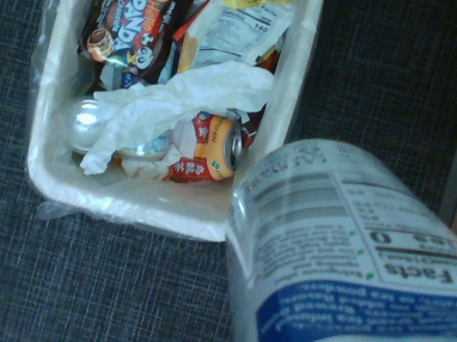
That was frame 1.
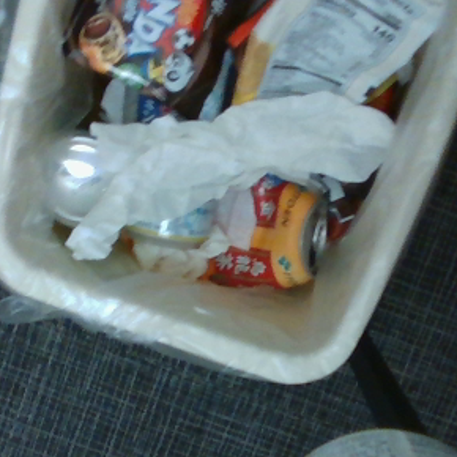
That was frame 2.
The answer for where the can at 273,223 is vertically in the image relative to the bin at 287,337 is up.
